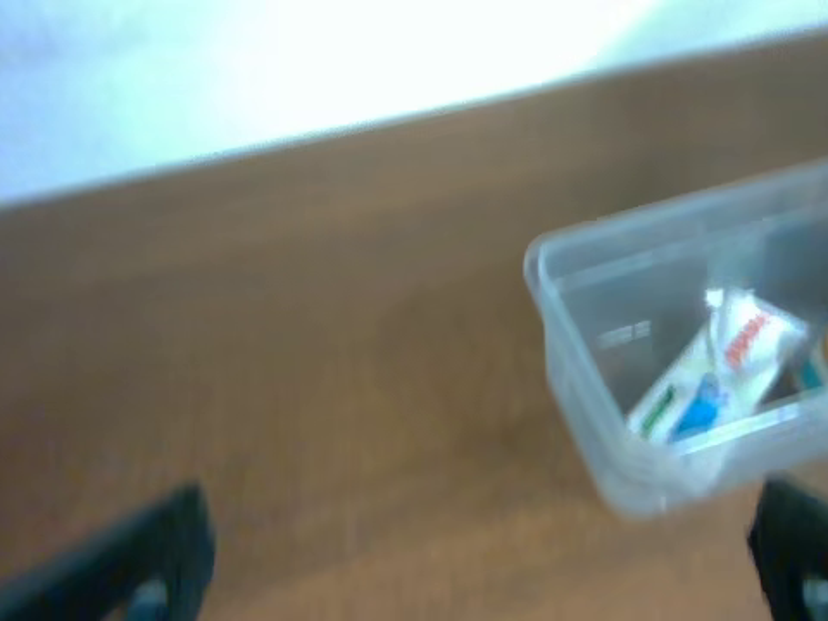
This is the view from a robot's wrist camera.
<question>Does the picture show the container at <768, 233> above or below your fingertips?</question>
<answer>above</answer>
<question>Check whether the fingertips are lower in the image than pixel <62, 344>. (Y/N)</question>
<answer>Y</answer>
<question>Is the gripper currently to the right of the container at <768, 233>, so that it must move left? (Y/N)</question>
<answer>N</answer>
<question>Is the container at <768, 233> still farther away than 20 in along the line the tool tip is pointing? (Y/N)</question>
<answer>N</answer>
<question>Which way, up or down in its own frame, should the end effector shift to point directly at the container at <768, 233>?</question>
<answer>down</answer>
